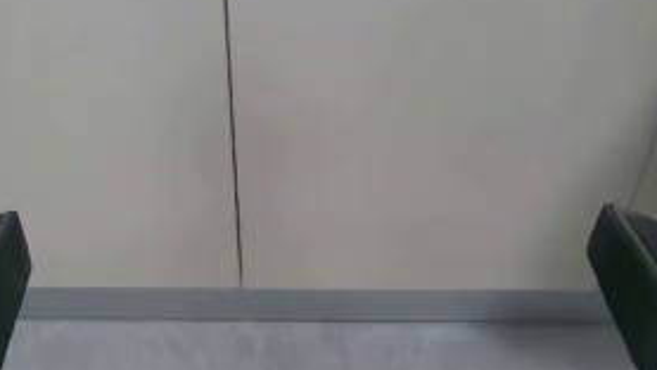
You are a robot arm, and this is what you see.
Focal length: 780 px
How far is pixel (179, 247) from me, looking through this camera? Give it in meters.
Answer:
roughly 0.889 meters
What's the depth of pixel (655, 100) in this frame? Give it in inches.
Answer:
roughly 31.3 inches
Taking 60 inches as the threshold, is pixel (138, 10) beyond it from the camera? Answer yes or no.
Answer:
no
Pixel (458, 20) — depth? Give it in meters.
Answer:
roughly 0.730 meters
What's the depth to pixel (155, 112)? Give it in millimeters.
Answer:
roughly 771 millimeters
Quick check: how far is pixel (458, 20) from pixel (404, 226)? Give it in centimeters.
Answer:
roughly 25.4 centimeters
